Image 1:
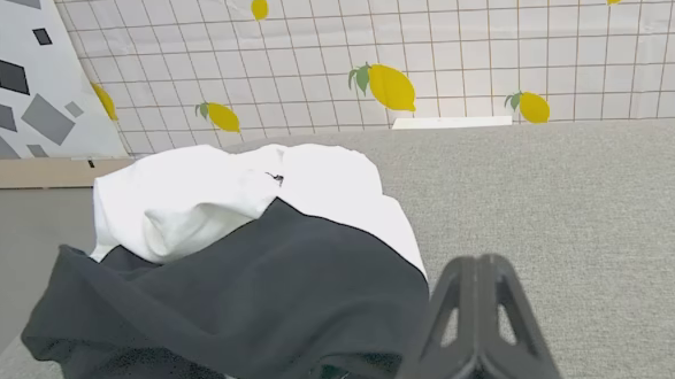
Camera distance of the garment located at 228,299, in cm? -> 25.0 cm.
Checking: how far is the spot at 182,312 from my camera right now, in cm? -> 24.3 cm.
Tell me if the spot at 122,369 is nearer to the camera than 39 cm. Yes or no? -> Yes.
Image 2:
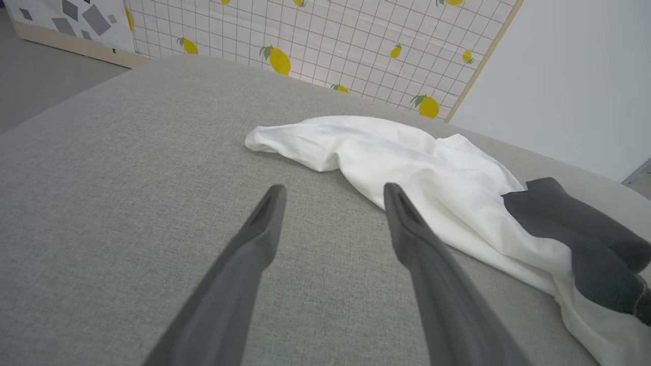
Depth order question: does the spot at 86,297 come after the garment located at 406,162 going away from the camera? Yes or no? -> No.
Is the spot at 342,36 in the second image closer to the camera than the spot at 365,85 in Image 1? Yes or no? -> Yes.
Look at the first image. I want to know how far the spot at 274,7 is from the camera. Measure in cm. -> 98.8 cm.
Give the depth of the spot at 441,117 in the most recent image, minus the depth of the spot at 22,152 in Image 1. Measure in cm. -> -35.0 cm.
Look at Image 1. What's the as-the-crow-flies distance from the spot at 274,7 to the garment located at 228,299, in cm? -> 81.7 cm.
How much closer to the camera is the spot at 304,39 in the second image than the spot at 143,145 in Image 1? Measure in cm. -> 37.2 cm.
